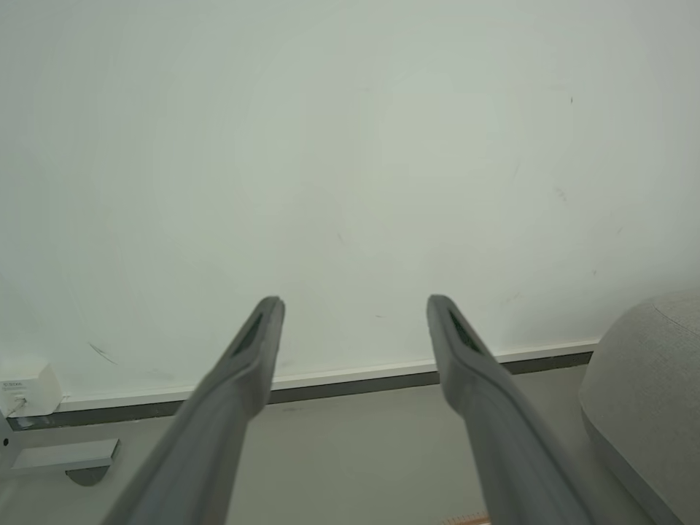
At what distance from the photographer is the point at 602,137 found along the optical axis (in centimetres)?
65.0

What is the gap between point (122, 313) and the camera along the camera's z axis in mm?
635

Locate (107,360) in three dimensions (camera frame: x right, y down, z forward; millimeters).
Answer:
(-471, 191, 666)

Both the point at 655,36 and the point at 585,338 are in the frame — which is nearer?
the point at 655,36

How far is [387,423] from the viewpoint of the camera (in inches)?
28.50

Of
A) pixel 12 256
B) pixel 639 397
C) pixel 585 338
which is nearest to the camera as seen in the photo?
pixel 639 397

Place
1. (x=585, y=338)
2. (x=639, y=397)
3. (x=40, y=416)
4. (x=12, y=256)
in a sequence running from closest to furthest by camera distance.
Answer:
(x=639, y=397)
(x=12, y=256)
(x=40, y=416)
(x=585, y=338)

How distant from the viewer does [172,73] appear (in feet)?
1.682

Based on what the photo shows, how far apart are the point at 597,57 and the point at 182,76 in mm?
667

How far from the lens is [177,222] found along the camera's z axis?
0.591 meters

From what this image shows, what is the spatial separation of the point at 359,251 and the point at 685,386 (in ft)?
1.662

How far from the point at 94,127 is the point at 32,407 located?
531 millimetres

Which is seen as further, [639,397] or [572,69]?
[572,69]

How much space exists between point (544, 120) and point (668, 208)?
0.373 m

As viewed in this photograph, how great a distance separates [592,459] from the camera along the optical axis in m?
0.634

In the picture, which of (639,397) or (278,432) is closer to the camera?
(639,397)

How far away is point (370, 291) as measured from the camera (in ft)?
2.296

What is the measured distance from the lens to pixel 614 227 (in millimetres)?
731

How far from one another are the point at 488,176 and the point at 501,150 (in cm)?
4.8

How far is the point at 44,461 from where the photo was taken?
21.57 inches

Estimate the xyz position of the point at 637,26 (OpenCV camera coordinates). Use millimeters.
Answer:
(480, -395, 583)

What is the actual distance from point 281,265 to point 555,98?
1.827 ft

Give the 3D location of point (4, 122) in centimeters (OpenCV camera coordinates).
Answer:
(-50.5, -20.7, 49.8)
